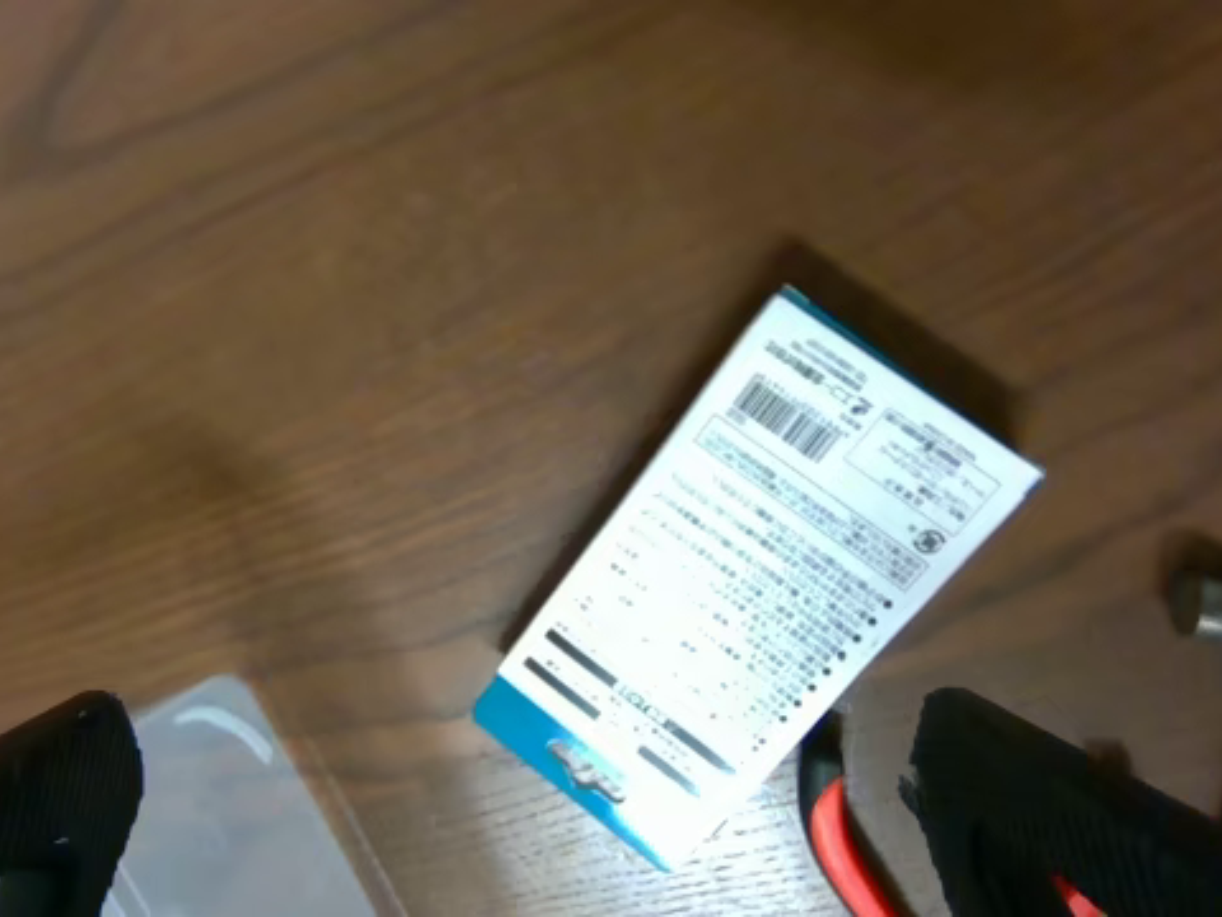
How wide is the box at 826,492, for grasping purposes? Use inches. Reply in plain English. 2.9 inches or so.
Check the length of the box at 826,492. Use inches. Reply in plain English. 5.7 inches end to end.
